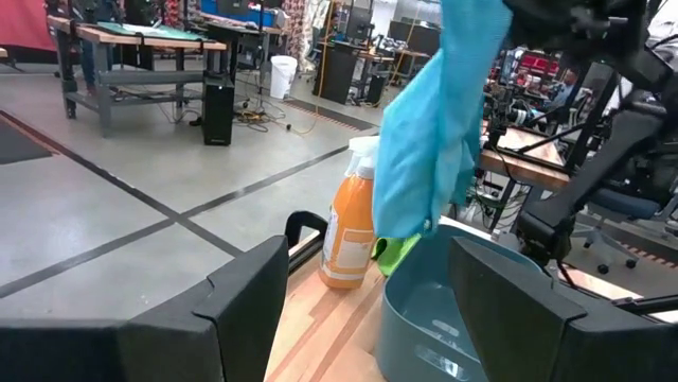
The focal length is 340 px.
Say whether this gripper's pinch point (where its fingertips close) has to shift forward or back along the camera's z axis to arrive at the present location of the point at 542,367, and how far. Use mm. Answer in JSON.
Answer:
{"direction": "back", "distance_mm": 44}

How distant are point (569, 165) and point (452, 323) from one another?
1431 mm

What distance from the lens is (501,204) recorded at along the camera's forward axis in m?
2.593

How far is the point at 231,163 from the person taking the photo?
10.079 ft

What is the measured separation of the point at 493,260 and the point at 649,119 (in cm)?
72.9

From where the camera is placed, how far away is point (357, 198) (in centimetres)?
51.4

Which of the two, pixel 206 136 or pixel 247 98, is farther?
pixel 247 98

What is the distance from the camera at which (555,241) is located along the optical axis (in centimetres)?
61.6

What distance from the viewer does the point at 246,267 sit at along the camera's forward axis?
0.080 meters

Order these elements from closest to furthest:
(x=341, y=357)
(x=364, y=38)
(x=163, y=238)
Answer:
(x=341, y=357) < (x=163, y=238) < (x=364, y=38)

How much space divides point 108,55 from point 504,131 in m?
3.217

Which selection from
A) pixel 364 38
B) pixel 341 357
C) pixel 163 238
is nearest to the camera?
pixel 341 357

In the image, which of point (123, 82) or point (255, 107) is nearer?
point (123, 82)

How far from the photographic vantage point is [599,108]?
1.450 metres

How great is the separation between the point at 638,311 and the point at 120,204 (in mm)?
2496

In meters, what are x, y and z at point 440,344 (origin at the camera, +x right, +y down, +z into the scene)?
(0.105, 0.159, 0.362)

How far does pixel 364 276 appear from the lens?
621mm

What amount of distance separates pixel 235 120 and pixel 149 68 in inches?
40.79

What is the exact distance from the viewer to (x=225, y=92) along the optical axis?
3.224m

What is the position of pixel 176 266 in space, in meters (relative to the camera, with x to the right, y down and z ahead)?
(-0.855, 0.378, 1.773)

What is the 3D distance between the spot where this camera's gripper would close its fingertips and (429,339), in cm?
30.5

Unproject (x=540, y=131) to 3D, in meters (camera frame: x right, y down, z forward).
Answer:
(1.265, -0.398, 2.160)

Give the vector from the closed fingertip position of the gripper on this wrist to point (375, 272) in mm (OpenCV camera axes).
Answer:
(53, 125, 526)

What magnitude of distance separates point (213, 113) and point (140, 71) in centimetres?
80.9

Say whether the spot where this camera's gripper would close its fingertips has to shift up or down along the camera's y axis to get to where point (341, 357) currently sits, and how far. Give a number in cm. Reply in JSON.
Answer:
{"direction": "down", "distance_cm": 19.9}

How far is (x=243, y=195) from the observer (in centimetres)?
260.0

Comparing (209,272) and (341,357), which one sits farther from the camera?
(209,272)
